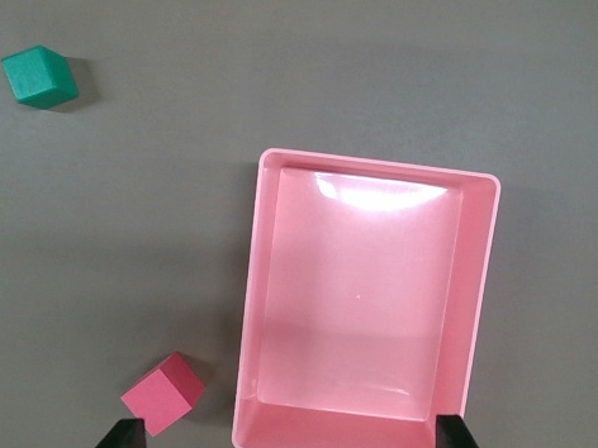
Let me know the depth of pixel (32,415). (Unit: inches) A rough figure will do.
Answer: 25 inches
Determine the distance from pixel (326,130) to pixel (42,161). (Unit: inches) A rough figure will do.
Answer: 14 inches
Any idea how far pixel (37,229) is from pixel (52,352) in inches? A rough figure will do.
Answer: 6 inches
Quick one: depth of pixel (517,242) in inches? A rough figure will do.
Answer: 22 inches
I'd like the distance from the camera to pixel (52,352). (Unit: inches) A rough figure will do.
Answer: 25 inches
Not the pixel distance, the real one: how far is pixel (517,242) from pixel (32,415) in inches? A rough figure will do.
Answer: 26 inches
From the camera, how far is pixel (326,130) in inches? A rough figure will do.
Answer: 23 inches
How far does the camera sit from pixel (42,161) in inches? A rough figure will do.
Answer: 24 inches
